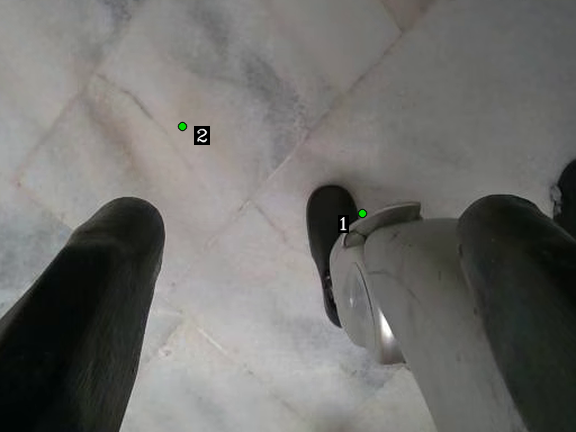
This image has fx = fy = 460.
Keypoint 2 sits 23.4 in from the camera.
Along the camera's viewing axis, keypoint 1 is 23.7 in out.
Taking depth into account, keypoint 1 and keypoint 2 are 10.3 in apart.
